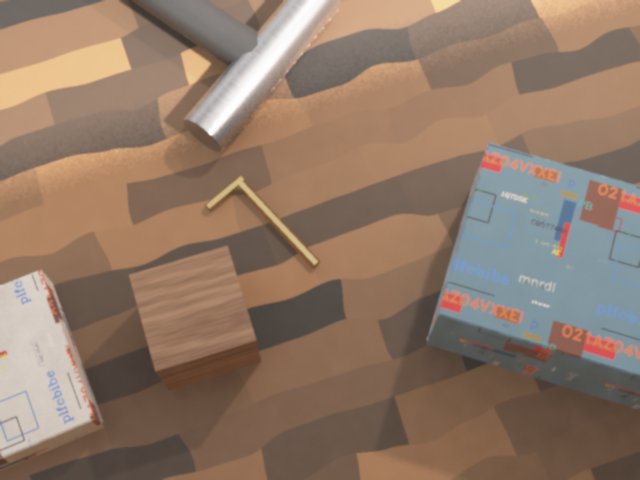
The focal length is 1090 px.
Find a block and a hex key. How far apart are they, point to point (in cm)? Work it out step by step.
Block: pixel (195, 318), depth: about 52.7 cm
Hex key: pixel (266, 214), depth: about 59.2 cm
Gap in the image plane: about 6.0 cm
Depth gap = 59.2 - 52.7 = 6.5 cm
Distance = sqrt(gap in the image plane^2 + depth gap^2) = sqrt(6.0^2 + 6.5^2) = 8.8 cm
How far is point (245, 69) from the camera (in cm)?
59.5
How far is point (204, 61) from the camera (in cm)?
62.6
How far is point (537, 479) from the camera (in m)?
0.554
